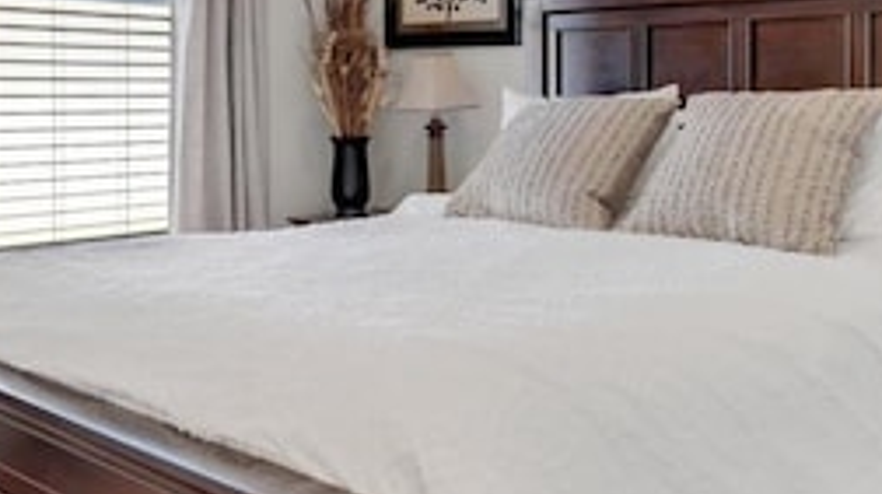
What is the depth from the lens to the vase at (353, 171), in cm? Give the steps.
Edges: (350, 135), (349, 218)
Actual size parallel to the image plane ≈ 31.1 cm
Size in the image = √((350 - 349)² + (218 - 135)²) = 83 px
Focal length ≈ 1090 px
Distance = focal length · actual size / size in the image = 1090 · 31.1 / 83 = 408.4 cm
